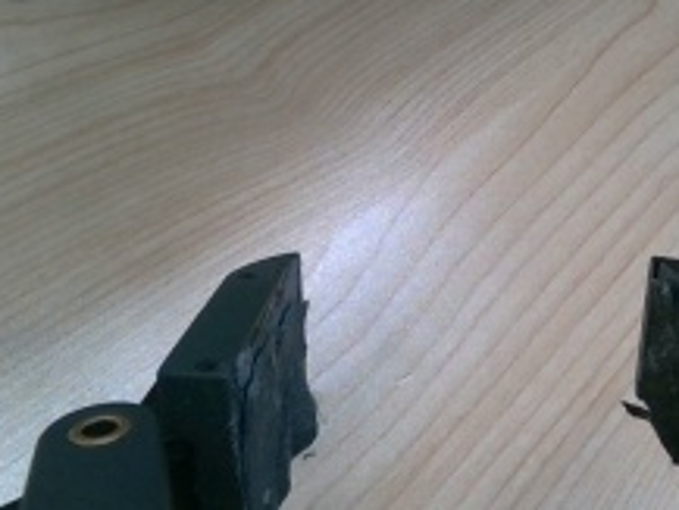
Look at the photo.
Can you tell how far the spot at [239, 348] is from the camera? 7.8cm.
In this picture, how far from the camera is the spot at [389, 7]? 20.3cm.
If I'm looking through this camera, how far away is the spot at [539, 333]? 16.3cm.
Estimate the distance from the camera to the spot at [170, 142]. 16.8cm.
Give me the range from the camera to the spot at [136, 336]. 14.5cm.
Which of these two is further from the camera: the spot at [320, 101], the spot at [7, 195]? The spot at [320, 101].
Estimate the real-world distance between the spot at [320, 101] and the spot at [170, 142]. 4.0cm.
